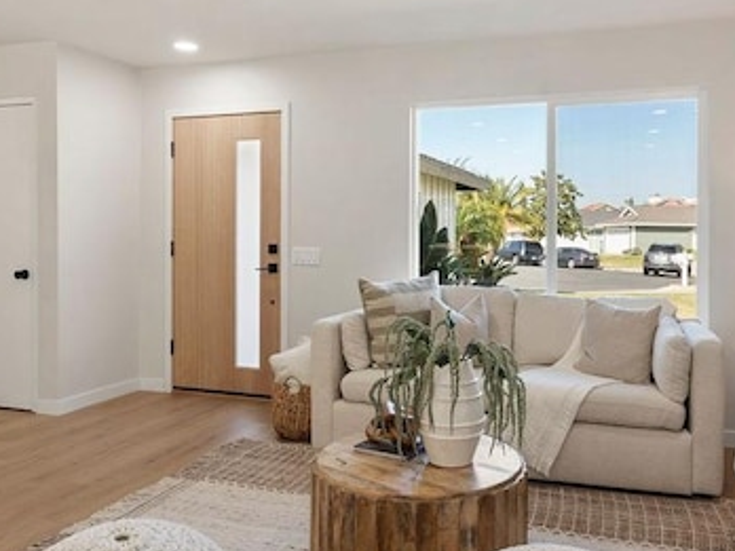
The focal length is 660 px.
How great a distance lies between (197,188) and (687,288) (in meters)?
3.51

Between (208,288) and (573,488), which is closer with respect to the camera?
(573,488)

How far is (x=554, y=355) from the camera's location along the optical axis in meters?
3.75

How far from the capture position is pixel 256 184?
16.1 feet

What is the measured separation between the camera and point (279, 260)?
15.9ft

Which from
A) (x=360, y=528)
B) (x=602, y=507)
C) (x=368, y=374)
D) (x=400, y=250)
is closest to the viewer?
(x=360, y=528)

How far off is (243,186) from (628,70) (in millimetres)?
2775

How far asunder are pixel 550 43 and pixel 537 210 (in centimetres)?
107

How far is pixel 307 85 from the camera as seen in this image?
15.4 ft

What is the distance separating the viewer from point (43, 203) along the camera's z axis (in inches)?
181

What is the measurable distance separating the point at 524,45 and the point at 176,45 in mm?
2343

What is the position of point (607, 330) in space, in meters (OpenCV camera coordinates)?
(1.25, 0.28, 3.37)

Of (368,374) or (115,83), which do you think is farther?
(115,83)

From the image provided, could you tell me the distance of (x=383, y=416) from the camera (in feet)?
7.86

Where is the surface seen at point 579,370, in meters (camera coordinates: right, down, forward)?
(1.14, 0.51, 3.48)

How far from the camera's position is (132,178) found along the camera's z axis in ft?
17.0

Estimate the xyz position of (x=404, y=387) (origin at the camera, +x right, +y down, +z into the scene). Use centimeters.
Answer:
(13, 37, 220)

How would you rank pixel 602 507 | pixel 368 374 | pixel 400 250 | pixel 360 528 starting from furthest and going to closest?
1. pixel 400 250
2. pixel 368 374
3. pixel 602 507
4. pixel 360 528

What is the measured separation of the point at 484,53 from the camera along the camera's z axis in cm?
425

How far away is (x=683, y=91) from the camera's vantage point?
3853 millimetres

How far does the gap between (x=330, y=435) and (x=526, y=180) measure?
6.74 ft

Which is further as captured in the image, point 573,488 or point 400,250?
point 400,250

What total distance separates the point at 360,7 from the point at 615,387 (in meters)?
2.46
